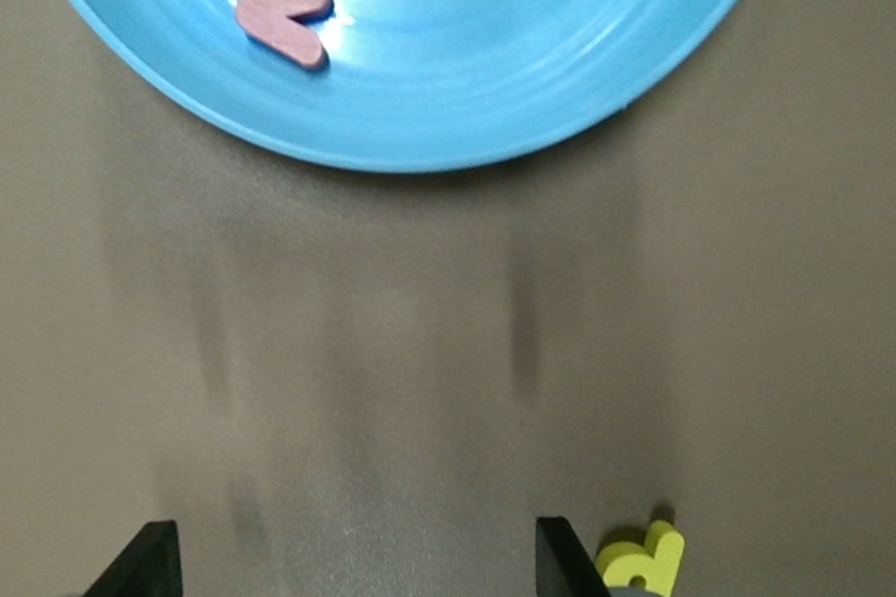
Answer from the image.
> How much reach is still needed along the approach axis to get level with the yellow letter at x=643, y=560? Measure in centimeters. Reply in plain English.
Only counting the approach direction, the yellow letter at x=643, y=560 is forward of the fingertip plane by 2.2 cm.
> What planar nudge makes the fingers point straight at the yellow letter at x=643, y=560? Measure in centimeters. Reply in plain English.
In its own frame, the gripper should go toward the yellow letter at x=643, y=560 by 8.8 cm right and 2.3 cm down.
